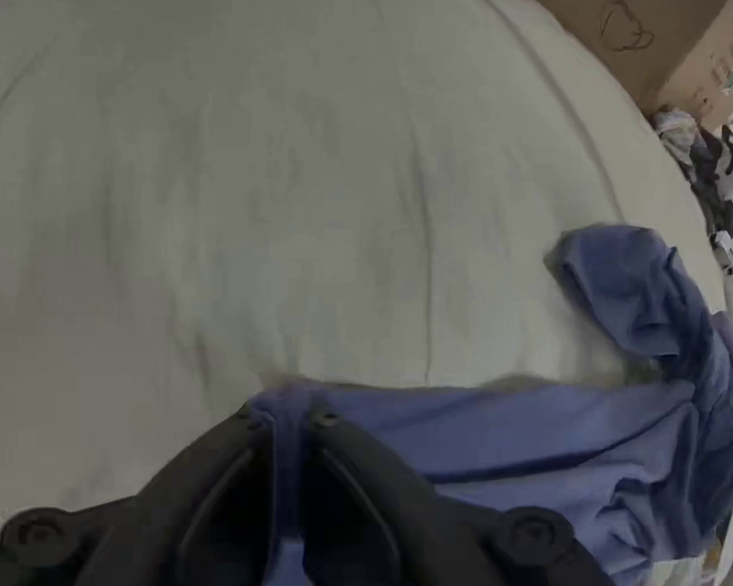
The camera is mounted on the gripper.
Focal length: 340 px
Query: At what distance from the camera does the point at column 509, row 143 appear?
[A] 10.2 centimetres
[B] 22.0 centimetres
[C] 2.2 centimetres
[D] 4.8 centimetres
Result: [B] 22.0 centimetres
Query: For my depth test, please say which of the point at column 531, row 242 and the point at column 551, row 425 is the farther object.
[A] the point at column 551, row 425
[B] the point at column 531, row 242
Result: [B] the point at column 531, row 242
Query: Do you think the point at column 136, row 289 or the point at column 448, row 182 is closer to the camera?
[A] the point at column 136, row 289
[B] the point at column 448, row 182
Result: [A] the point at column 136, row 289
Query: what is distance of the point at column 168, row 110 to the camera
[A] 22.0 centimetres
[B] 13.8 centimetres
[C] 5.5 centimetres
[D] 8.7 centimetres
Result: [B] 13.8 centimetres
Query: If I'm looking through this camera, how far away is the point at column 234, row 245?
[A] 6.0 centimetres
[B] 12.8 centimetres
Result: [B] 12.8 centimetres
